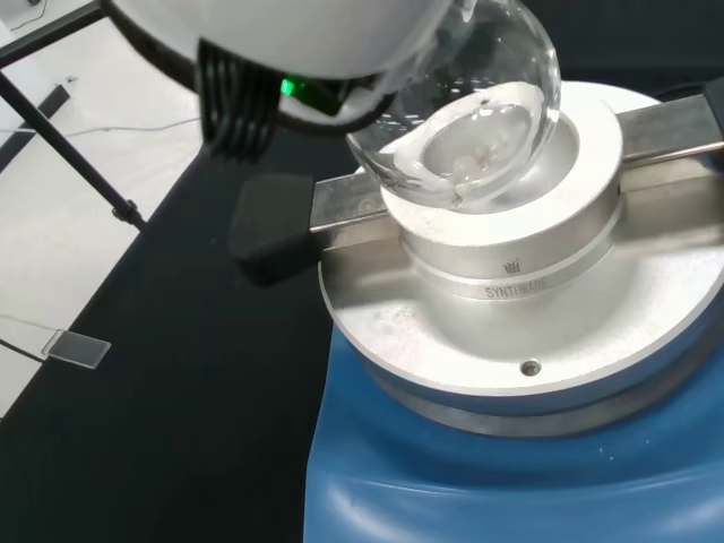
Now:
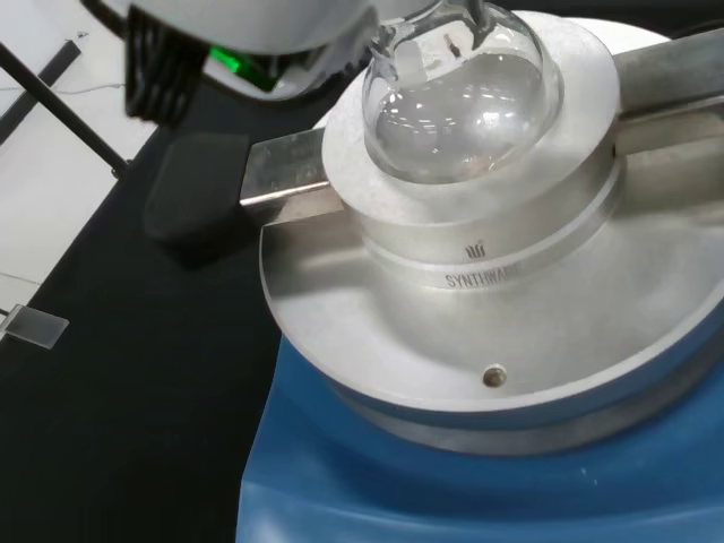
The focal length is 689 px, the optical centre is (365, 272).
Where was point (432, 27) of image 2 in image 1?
[478, 91]
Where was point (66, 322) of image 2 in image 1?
[108, 345]
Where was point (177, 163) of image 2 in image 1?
[251, 197]
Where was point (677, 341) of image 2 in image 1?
[675, 336]
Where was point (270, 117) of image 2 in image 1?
[294, 160]
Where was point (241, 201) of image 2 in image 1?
[311, 229]
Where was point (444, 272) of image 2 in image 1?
[484, 285]
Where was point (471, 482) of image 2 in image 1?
[506, 461]
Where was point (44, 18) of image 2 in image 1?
[34, 63]
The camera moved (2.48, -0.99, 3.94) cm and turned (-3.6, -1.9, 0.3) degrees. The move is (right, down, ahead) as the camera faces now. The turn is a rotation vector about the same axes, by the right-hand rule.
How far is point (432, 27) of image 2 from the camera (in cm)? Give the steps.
Match in image 1: (478, 91)
Lens distortion: small
Corrected for the turn = (478, 91) rotated by (3.6, 1.9, -0.3) degrees = (503, 42)
Disparity in x = 503 - 432 = 71 px
Pixels from centre = 503 - 365 = 138 px
Depth = (focal length · move right - pixels from centre · move ahead) / disparity = (689 · 2.48 - 138 · 3.94) / 71 = (1708.72 - 543.72) / 71 = 1165 / 71 = 16.4 cm
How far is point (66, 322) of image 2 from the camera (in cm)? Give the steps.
Match in image 1: (108, 345)
Lens distortion: small
Corrected for the turn = (108, 345) rotated by (3.6, 1.9, -0.3) degrees = (135, 302)
Disparity in x = 135 - 66 = 69 px
Pixels from centre = 135 - 365 = -230 px
Depth = (focal length · move right - pixels from centre · move ahead) / disparity = (689 · 2.48 - (-230) · 3.94) / 69 = (1708.72 - (-906.2)) / 69 = 2614.92 / 69 = 37.9 cm
